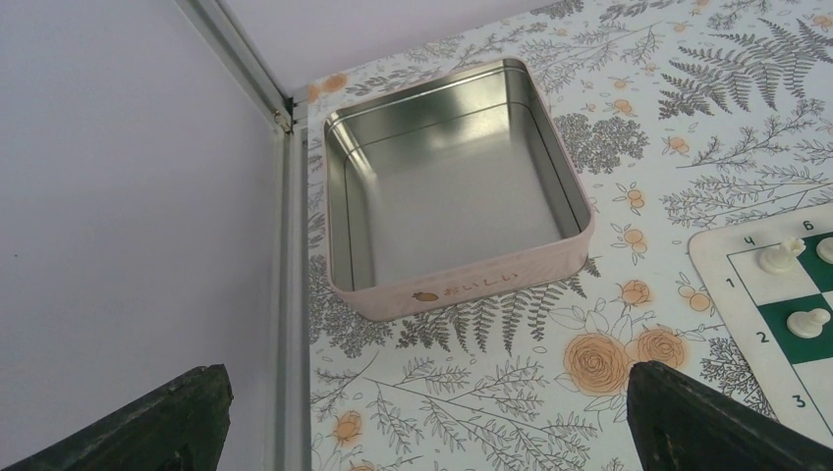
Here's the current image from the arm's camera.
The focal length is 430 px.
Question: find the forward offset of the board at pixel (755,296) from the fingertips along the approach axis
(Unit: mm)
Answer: About 159 mm along the axis.

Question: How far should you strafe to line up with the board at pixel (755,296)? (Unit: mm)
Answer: 212 mm right or so.

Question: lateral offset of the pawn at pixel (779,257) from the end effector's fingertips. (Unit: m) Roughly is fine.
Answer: Roughly 0.22 m right for the pawn at pixel (779,257).

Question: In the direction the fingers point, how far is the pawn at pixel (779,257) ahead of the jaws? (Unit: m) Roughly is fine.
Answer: 0.17 m.

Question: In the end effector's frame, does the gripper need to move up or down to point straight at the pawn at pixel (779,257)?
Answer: In the gripper's own frame, the vertical direction toward the pawn at pixel (779,257) is down.

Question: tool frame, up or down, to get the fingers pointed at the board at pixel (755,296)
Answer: In the gripper's own frame, pointing straight at the board at pixel (755,296) requires the gripper to move down.

